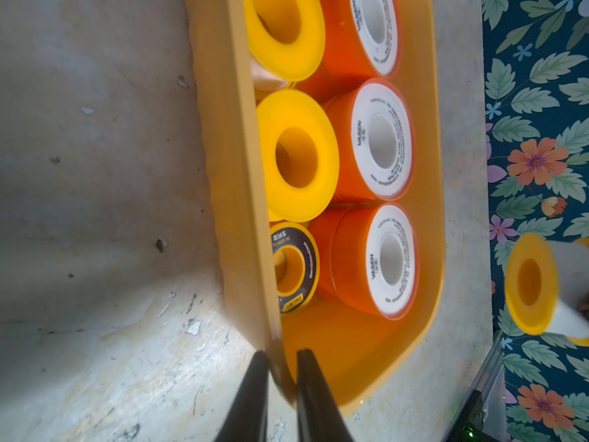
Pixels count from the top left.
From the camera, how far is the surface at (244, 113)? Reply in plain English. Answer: The surface at (244, 113) is at a depth of 7.9 cm.
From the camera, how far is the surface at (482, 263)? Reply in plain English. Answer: The surface at (482, 263) is at a depth of 50.0 cm.
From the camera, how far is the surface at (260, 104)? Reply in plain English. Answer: The surface at (260, 104) is at a depth of 10.0 cm.
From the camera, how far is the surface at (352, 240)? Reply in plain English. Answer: The surface at (352, 240) is at a depth of 14.3 cm.
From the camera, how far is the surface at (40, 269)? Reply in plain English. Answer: The surface at (40, 269) is at a depth of 9.4 cm.
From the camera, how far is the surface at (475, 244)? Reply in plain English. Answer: The surface at (475, 244) is at a depth of 46.7 cm.
